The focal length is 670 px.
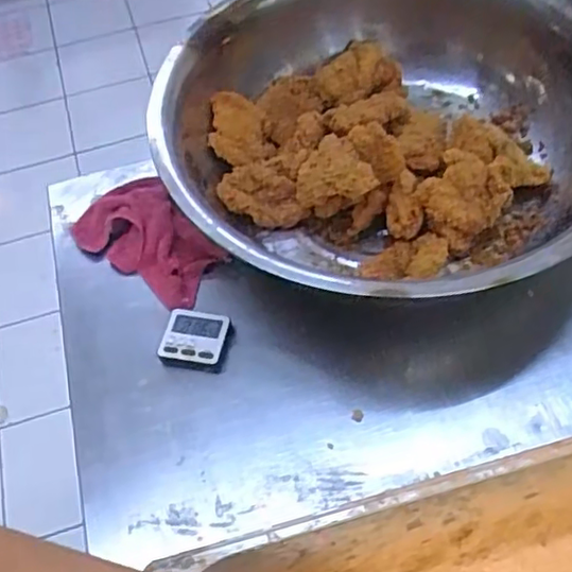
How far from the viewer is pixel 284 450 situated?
0.69 m

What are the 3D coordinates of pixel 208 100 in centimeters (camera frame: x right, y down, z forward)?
(-10.4, -24.9, 90.3)

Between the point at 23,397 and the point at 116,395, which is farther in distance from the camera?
the point at 23,397

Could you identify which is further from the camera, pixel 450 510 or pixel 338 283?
pixel 338 283

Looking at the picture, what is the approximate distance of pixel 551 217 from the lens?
811 mm

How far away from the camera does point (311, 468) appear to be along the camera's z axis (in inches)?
26.47

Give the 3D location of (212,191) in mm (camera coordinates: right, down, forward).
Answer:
(-94, -121, 866)

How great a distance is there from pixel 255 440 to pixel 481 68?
0.58m

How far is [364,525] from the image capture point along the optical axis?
1.676 ft

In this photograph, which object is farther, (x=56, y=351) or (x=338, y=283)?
(x=56, y=351)

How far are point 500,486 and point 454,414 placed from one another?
18.5 centimetres

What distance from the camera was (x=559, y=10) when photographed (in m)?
0.82

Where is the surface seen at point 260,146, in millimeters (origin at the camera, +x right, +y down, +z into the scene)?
(-35, -191, 922)

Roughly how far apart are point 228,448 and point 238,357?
0.369 feet

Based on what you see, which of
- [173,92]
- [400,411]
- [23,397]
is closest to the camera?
[400,411]

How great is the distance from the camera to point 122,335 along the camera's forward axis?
798 mm

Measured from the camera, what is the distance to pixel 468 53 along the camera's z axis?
0.90m

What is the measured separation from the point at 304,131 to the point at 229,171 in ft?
0.37

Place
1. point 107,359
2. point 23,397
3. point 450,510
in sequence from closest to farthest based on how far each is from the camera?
point 450,510 → point 107,359 → point 23,397

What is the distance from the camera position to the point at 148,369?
757 millimetres

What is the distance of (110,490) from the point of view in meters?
0.68

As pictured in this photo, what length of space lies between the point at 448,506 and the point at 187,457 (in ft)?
0.94

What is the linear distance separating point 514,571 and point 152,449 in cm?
37.1
